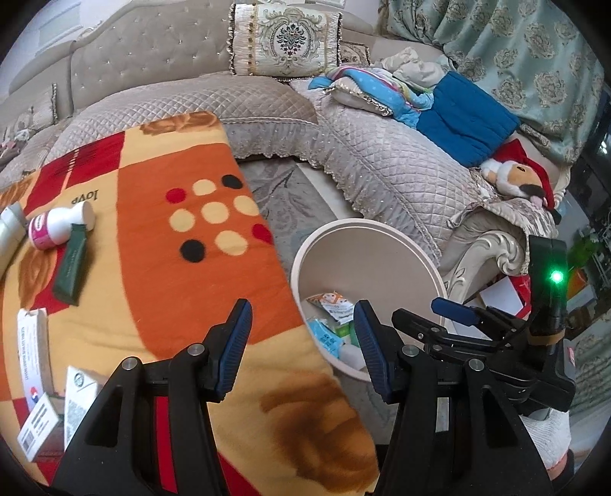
- pixel (259, 218) distance to camera: 27.1 cm
- which farther pixel (141, 351) or pixel (393, 343): Pixel (141, 351)
- pixel (289, 139) observed depth: 105.5 cm
- farther from lens, pixel (192, 251) or pixel (207, 68): Pixel (207, 68)
- pixel (324, 293) depth (from camera): 52.4 cm
- real distance pixel (259, 218) to pixel (207, 68): 136.8 cm
- measured distance pixel (141, 351) to pixel (192, 251): 11.3 cm
